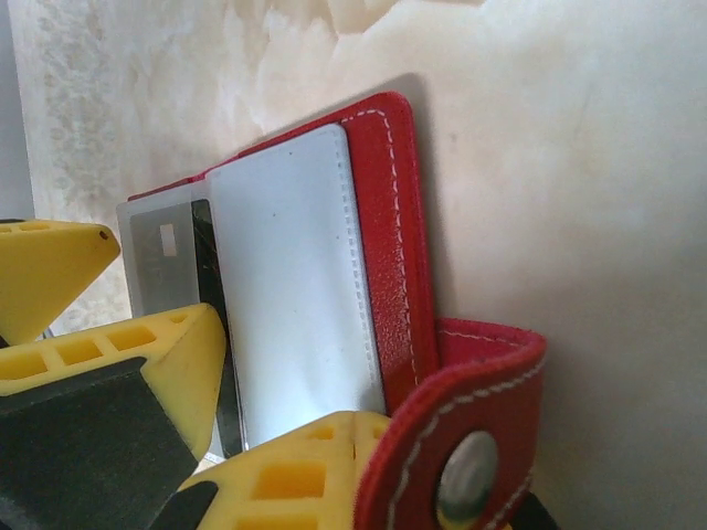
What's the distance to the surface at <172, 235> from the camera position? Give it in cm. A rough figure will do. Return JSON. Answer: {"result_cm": 15}
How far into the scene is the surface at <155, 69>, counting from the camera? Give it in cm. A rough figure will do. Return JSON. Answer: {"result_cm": 17}
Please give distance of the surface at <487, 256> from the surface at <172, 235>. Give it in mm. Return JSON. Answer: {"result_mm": 114}
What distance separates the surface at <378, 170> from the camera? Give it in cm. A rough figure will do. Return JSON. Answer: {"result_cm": 8}
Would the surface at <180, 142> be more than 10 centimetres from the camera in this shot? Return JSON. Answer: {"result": true}
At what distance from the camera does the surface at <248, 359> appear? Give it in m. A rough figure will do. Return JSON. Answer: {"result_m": 0.12}
